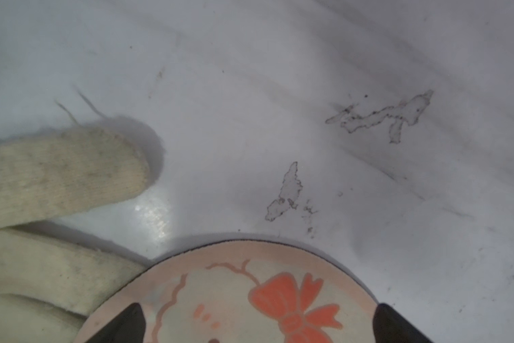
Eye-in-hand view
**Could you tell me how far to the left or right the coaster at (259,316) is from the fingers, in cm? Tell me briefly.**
My estimate is 0.2 cm to the left.

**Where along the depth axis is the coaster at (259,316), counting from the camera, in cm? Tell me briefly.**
Maybe 11.2 cm.

